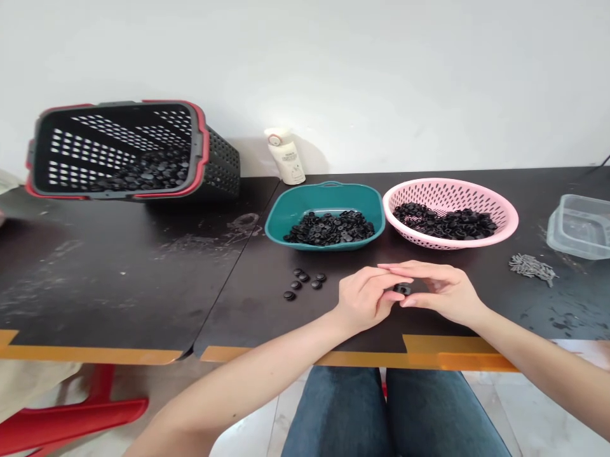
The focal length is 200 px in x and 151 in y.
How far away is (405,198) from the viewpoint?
1.413 feet

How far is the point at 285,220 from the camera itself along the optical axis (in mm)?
437

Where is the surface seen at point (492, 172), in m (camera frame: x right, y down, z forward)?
(0.508, -0.205, 0.459)

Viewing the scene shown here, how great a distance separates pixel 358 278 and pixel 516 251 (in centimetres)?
36.0

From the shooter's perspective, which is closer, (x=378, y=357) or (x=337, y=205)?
(x=378, y=357)

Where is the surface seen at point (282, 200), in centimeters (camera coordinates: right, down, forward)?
(-4.3, -7.8, 43.3)

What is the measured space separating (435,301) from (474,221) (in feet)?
0.897

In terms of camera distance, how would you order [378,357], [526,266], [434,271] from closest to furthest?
[434,271] < [378,357] < [526,266]

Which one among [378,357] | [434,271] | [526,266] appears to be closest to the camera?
[434,271]

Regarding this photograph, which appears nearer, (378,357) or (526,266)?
(378,357)

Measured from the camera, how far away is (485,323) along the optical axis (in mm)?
189

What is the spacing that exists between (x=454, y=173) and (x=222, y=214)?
0.640 m

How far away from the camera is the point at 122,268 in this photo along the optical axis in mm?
500

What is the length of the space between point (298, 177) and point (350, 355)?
54.3 centimetres

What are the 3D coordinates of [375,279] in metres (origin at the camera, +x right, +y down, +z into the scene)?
(0.072, 0.069, 0.194)

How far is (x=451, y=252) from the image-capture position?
1.113 ft

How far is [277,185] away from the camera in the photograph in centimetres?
63.3

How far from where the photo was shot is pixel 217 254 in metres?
0.465

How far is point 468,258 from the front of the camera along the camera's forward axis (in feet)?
1.079

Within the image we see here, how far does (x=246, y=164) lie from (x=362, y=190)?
0.409m

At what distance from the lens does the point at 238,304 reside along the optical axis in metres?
0.368

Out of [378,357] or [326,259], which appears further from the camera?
[326,259]

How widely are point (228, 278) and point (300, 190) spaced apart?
27.2 cm
